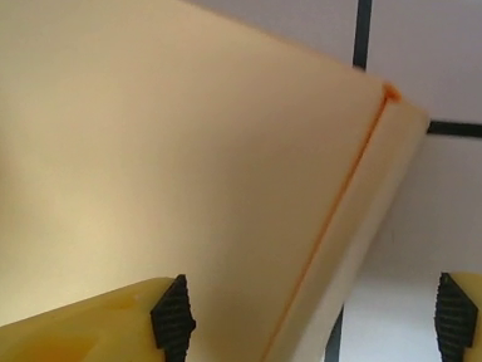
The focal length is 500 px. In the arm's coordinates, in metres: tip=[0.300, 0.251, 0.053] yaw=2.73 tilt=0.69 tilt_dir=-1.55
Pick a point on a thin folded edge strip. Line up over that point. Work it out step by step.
Thin folded edge strip: pixel (367, 189)
Going straight down, the gripper lands at: (322, 294)
Offset right in the image ≈ 0.010 m
Offset up in the image ≈ 0.021 m
Image right, in the arm's axes = (cos(yaw), sin(yaw)) = (cos(2.73), sin(2.73)) = (-0.916, 0.400)
Image up, in the arm's axes = (-sin(yaw), cos(yaw)) = (-0.400, -0.916)
Move = offset right × image right + offset up × image up = 0.010 × (-0.916, 0.400) + 0.021 × (-0.400, -0.916) = (-0.018, -0.015) m
Goal = tip + move = (0.300, 0.251) + (-0.018, -0.015) = (0.282, 0.236) m
Distance to move = √((-0.018)² + (-0.015)²) = 0.023 m
Lined up before the move (within 0.02 m)? 0.023 ≥ 0.02, so no
